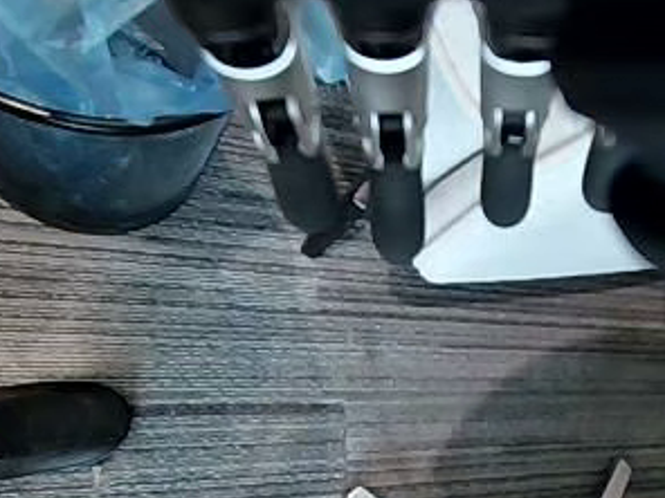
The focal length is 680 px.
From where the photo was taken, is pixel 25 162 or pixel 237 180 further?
pixel 237 180

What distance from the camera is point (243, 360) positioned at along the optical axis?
62.2cm

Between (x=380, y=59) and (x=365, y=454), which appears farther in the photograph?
(x=365, y=454)

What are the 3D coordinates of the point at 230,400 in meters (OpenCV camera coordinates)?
(-0.087, 0.132, 0.609)

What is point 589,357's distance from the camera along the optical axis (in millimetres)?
729

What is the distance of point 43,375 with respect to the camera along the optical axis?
0.577 meters

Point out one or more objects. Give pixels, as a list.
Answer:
- bin (70, 173)

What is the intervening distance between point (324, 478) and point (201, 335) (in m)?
0.167

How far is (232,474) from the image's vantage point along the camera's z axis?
0.592m

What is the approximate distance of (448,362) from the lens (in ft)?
2.217

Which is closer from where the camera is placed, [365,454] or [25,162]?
[25,162]

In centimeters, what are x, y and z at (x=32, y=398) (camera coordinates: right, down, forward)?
(-21.6, 11.3, 54.5)

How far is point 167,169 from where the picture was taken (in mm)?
508

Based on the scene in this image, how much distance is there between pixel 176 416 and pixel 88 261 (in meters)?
0.143

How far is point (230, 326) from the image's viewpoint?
62.7cm

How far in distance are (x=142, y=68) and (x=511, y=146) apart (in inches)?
11.77

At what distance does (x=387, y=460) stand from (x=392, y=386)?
0.072 metres

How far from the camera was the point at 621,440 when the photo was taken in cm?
71.1
